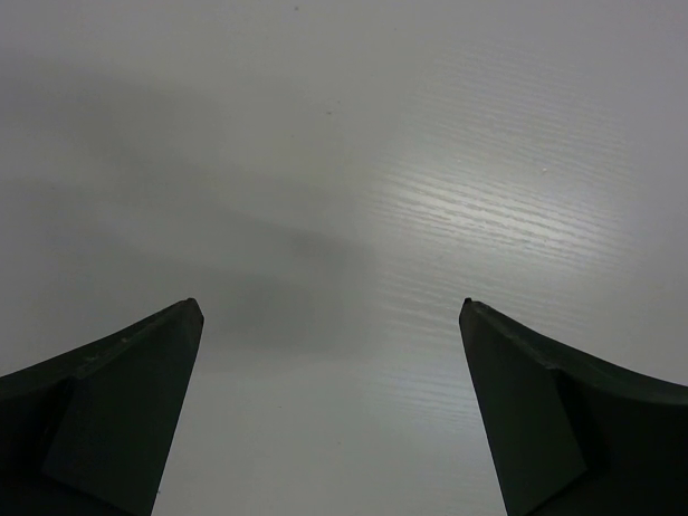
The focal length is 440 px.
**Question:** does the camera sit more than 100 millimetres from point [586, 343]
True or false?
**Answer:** true

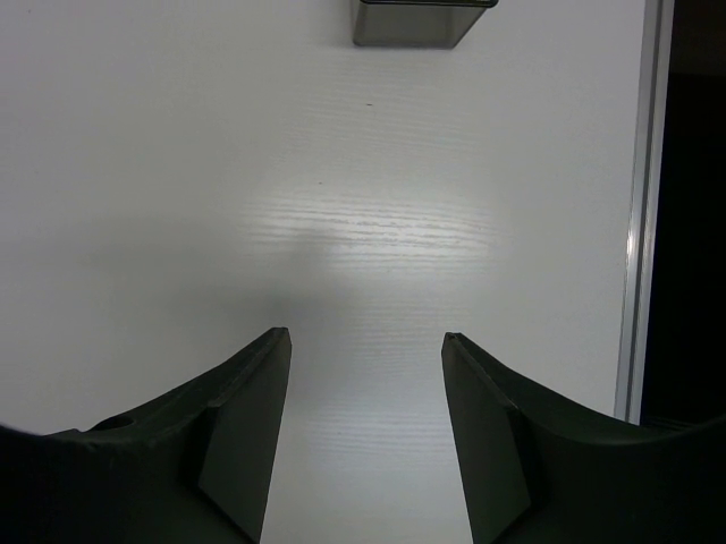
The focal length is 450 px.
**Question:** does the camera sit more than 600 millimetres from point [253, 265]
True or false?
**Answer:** false

